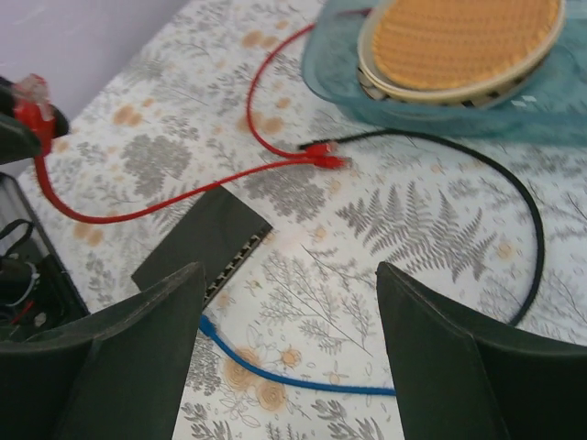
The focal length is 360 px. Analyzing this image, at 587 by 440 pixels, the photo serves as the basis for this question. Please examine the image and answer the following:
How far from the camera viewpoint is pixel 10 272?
1.590 ft

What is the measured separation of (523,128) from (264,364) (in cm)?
34.7

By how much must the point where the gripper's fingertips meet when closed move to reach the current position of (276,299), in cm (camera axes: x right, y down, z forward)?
(-1.7, 6.1, 23.5)

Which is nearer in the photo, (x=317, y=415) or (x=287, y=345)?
(x=317, y=415)

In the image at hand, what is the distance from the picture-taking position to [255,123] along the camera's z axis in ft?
1.666

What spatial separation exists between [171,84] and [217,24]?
0.147 meters

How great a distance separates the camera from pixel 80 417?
0.066 m

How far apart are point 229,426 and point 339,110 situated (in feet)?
1.248

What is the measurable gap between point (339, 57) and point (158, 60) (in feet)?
1.250

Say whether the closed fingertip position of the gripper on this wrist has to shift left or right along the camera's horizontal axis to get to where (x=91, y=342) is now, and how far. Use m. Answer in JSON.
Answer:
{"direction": "left", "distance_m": 0.037}

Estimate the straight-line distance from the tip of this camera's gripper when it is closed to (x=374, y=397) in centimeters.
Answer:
22.2

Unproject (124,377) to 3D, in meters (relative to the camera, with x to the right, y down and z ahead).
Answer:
(-0.037, 0.034, 0.079)

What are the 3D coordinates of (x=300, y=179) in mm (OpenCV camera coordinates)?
(8, -54, 438)

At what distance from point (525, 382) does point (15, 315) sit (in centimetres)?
63.6

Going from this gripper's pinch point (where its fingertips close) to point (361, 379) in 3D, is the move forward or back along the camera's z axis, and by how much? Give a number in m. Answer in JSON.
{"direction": "forward", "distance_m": 0.172}

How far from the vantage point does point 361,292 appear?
354 millimetres

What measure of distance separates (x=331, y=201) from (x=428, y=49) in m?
0.194

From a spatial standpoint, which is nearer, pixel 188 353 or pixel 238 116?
pixel 188 353

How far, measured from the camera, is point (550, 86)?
37.0cm

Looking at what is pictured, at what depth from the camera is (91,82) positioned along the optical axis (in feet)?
2.377

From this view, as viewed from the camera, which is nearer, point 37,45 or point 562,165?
point 562,165

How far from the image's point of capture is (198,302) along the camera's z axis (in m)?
0.139

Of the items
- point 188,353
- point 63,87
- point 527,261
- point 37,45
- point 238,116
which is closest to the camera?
point 188,353

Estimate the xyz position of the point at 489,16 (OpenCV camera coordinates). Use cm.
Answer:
(20.6, -22.0, 37.6)

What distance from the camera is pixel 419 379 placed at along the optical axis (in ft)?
0.323

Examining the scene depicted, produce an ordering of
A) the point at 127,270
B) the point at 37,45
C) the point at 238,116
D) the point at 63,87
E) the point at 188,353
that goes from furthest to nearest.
the point at 63,87 > the point at 37,45 > the point at 238,116 > the point at 127,270 > the point at 188,353

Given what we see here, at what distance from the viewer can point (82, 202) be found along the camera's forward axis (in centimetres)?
57.9
